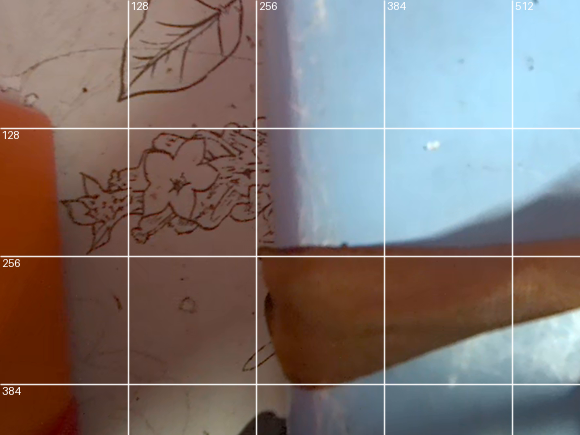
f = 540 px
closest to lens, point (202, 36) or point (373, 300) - Point (373, 300)
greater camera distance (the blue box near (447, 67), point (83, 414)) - Point (83, 414)
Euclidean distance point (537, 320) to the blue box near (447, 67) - 0.043 m
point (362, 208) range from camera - 0.087 m
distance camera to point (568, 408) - 0.087 m
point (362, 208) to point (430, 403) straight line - 0.031 m
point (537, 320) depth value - 0.087 m
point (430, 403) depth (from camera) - 0.088 m
